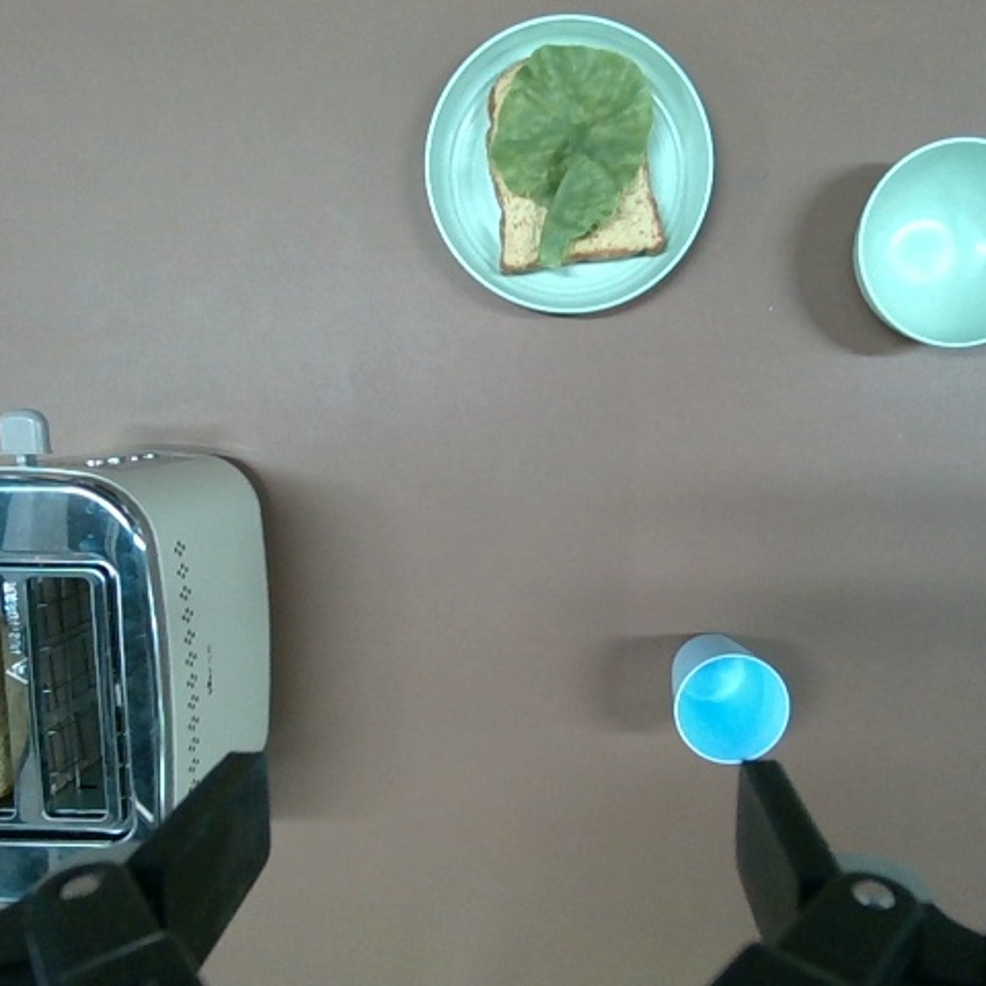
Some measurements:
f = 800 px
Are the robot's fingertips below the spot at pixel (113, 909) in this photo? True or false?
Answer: False.
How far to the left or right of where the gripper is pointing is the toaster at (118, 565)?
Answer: 8.9 inches left.
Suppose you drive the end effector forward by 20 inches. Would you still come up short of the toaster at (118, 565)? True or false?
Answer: False.
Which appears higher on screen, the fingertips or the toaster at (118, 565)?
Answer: The toaster at (118, 565).
